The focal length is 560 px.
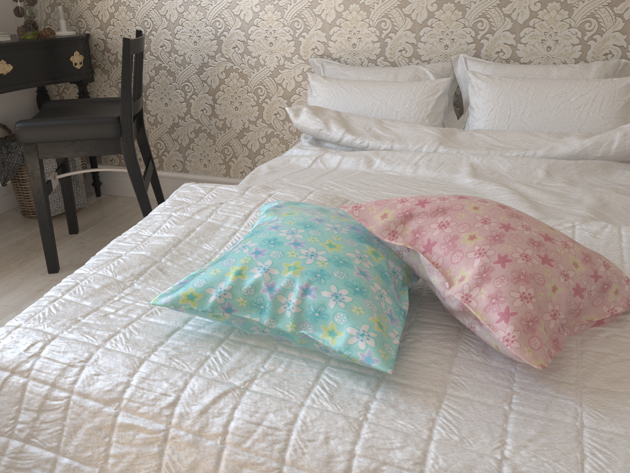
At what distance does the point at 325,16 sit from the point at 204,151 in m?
0.88

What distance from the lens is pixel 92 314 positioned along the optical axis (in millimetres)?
933

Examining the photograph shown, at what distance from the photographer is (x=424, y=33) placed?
7.02ft

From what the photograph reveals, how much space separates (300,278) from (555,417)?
366 millimetres

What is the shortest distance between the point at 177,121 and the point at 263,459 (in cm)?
219

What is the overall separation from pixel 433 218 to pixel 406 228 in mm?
44

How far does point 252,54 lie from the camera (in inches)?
94.5

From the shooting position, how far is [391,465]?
67 cm

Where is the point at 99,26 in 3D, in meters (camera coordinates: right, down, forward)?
(-1.02, -0.99, 2.59)

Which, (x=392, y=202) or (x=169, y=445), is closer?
(x=169, y=445)

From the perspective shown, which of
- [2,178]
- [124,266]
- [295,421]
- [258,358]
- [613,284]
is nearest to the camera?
[295,421]

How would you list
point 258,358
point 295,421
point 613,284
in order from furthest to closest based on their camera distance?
1. point 613,284
2. point 258,358
3. point 295,421

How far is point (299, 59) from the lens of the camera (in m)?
2.34

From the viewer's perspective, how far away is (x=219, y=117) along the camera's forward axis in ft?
8.46

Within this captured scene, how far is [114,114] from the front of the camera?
2.09m

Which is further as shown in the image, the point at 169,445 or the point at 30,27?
the point at 30,27

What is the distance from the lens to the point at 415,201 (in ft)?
2.97

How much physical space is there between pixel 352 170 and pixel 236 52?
41.6 inches

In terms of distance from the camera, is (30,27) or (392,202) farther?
(30,27)

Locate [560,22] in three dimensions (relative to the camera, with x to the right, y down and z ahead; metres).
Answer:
(0.89, -0.77, 1.98)

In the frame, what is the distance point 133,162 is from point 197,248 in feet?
3.44

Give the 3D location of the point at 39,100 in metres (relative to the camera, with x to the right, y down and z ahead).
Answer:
(-1.39, -0.68, 2.78)

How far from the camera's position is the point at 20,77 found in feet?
7.43
